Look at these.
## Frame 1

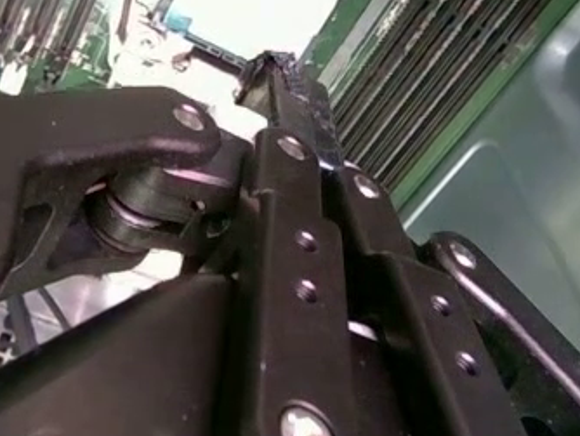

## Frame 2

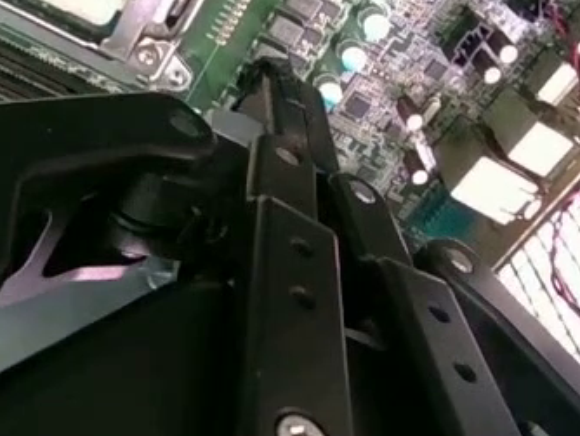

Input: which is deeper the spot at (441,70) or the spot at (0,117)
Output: the spot at (441,70)
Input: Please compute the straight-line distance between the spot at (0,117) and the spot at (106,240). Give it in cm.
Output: approximately 2.8 cm
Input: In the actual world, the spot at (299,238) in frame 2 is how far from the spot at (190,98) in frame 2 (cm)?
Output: approximately 14.5 cm
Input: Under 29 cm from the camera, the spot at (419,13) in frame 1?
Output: yes
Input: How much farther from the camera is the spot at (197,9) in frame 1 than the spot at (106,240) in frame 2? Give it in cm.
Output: 9.9 cm
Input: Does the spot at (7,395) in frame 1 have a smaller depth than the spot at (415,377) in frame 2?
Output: yes
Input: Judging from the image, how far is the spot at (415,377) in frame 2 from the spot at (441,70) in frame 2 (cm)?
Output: approximately 16.3 cm
